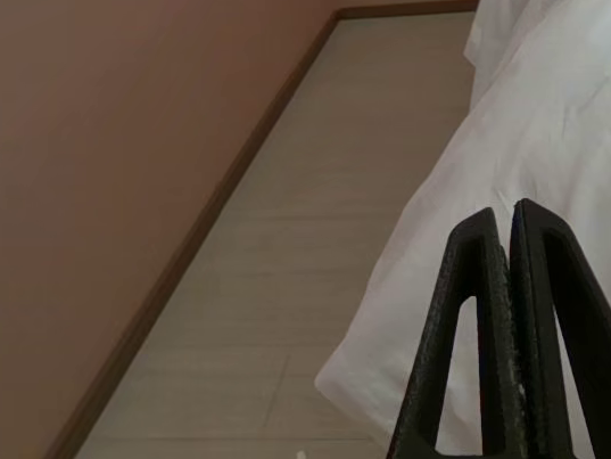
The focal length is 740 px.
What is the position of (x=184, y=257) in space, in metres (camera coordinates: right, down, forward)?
(-0.225, 0.057, 1.520)

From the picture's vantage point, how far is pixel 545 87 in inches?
19.92

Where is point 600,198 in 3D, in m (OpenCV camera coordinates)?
(0.187, -0.020, 0.443)

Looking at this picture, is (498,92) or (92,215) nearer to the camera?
(498,92)

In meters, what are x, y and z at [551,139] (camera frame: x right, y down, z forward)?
(0.167, -0.061, 0.480)

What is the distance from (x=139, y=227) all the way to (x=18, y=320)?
35.4 cm

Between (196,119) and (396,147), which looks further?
(396,147)

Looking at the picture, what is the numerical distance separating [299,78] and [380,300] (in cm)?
189.7

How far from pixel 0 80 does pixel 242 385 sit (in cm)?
54.6

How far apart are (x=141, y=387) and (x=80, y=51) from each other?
542mm

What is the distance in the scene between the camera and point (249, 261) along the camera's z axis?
4.960 feet

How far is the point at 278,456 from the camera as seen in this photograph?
1032 millimetres

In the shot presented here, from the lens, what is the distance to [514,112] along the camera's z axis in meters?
0.52

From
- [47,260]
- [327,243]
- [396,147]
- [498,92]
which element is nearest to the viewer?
[498,92]

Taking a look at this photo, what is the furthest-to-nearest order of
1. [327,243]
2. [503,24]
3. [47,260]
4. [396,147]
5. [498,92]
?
[396,147] → [327,243] → [47,260] → [503,24] → [498,92]

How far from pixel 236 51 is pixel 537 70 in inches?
56.25

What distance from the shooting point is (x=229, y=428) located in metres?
1.10

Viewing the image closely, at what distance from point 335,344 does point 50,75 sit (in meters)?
0.59

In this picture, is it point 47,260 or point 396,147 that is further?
point 396,147

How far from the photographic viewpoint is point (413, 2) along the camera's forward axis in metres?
2.93

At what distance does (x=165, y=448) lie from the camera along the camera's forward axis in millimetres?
1095

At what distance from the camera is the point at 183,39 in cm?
161.6

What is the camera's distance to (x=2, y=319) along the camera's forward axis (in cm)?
104.0
